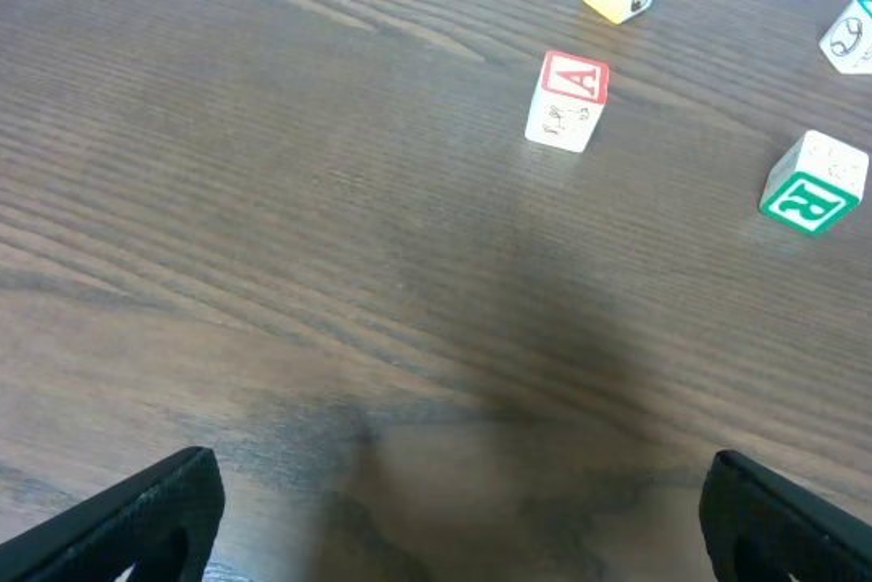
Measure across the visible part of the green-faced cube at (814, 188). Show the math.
Physical span ≈ 4.2 cm
Edges: (796, 229), (836, 140)
Span in the image = sqrt((836 - 796)^2 + (229 - 140)^2) = 98 px
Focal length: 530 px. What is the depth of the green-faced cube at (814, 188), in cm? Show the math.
Distance = focal length * physical span / span in the image = 530 * 4.2 / 98 = 22.7 cm
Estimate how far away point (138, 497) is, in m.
0.073
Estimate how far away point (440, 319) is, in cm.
20.4
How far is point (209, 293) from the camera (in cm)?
19.6
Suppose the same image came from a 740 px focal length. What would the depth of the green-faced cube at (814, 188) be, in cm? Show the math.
Distance = focal length * physical span / span in the image = 740 * 4.2 / 98 = 31.7 cm
